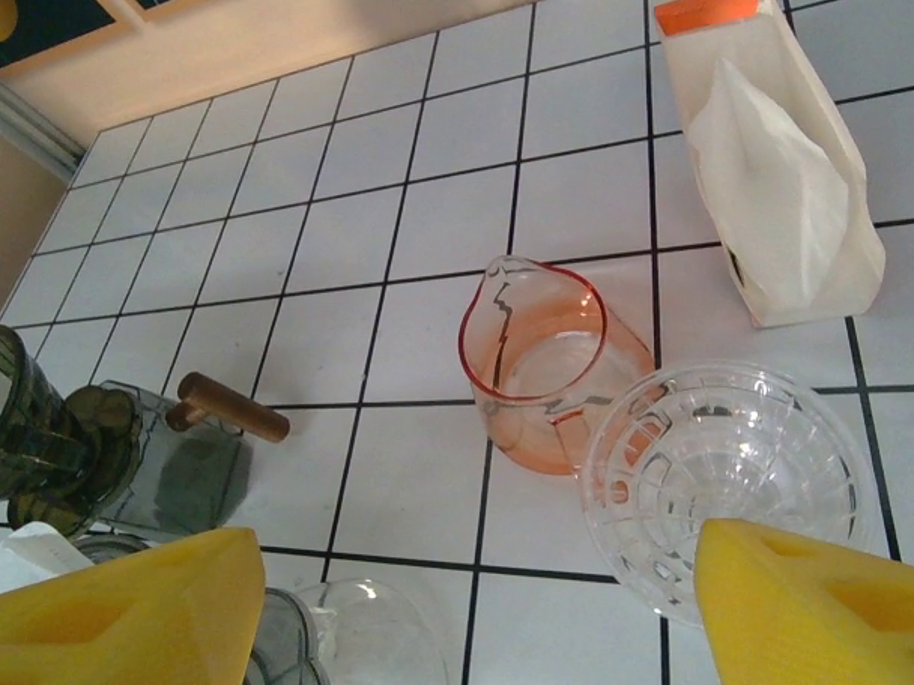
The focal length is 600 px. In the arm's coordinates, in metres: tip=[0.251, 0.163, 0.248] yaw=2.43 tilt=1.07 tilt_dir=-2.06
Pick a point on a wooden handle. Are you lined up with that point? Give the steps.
Wooden handle: pixel (203, 397)
Going straight down, the gripper lands at: (664, 657)
Error right in the image ≈ -0.229 m
Error up in the image ≈ 0.140 m
Image right, in the arm's axes = (cos(yaw), sin(yaw)) = (cos(2.43), sin(2.43)) = (-0.757, 0.653)
Image up, in the arm's axes = (-sin(yaw), cos(yaw)) = (-0.653, -0.757)
Move = error right · image right + error up · image up = -0.229 · (-0.757, 0.653) + 0.140 · (-0.653, -0.757) = (0.082, -0.256) m
New position = tip + move = (0.251, 0.163) + (0.082, -0.256) = (0.333, -0.093) m
Length of the move = √(0.082² + (-0.256)²) = 0.269 m
Lined up (within 0.02 m)? 0.269 ≥ 0.02, so no
